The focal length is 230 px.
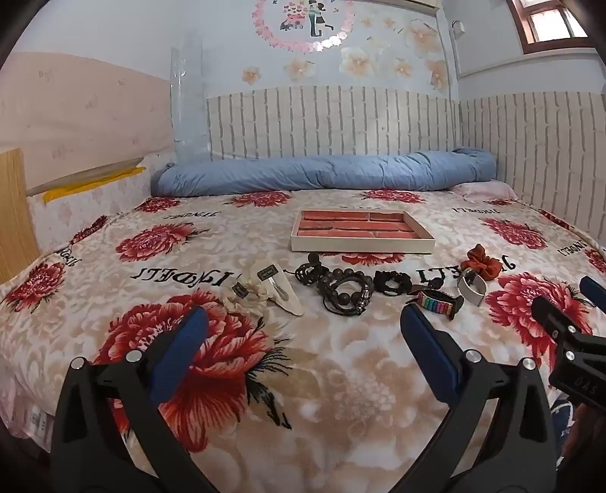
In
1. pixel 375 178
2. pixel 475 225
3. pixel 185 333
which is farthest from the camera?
pixel 375 178

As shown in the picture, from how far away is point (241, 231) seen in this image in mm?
633

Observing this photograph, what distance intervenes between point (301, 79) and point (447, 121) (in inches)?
42.93

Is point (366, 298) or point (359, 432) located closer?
point (359, 432)

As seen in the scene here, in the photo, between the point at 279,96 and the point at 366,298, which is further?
the point at 279,96

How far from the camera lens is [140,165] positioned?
1007 mm

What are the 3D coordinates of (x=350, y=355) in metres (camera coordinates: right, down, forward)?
(0.053, 0.128, 0.236)

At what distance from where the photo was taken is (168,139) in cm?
125.8

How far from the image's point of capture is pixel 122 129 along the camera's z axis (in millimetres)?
815

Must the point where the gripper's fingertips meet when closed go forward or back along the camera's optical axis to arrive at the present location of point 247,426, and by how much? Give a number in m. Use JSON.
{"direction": "forward", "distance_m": 0.029}

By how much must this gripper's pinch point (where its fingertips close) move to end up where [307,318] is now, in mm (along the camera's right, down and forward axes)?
(6, 70, 177)

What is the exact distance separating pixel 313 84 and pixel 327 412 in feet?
5.294

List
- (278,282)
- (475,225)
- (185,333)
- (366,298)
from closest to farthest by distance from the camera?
(185,333)
(366,298)
(278,282)
(475,225)

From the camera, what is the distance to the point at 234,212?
0.822 meters

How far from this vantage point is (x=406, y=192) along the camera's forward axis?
1075mm

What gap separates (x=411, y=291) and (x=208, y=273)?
0.366 metres

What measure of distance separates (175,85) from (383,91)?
1435 mm

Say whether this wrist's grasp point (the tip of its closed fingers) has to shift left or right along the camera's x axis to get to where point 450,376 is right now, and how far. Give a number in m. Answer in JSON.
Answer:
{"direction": "right", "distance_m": 0.051}

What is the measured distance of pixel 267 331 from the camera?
0.285 m

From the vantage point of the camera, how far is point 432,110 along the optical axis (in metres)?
1.297

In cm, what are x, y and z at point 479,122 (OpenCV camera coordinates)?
(118.5, -79.8, 107.9)

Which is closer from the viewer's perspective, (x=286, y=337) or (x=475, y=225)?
(x=286, y=337)

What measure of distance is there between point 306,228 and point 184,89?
1.474 metres

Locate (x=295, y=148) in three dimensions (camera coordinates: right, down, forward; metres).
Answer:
(-0.050, -0.608, 1.458)

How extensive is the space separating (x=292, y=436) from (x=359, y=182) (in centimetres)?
108.2

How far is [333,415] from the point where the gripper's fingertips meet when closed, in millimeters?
131

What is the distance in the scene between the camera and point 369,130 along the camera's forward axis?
139.2cm
